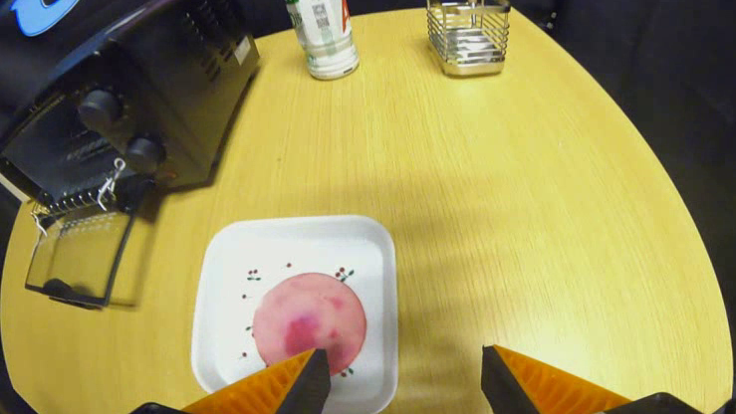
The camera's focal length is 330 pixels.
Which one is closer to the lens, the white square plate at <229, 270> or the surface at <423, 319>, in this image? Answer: the surface at <423, 319>
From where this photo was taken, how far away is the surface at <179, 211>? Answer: around 30.5 cm
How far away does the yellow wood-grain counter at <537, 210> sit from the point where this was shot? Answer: around 22.6 cm
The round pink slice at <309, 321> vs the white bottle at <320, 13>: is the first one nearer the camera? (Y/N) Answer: Y
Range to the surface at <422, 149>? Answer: around 28.1 cm
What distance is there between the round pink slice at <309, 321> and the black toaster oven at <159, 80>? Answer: around 24.8 cm
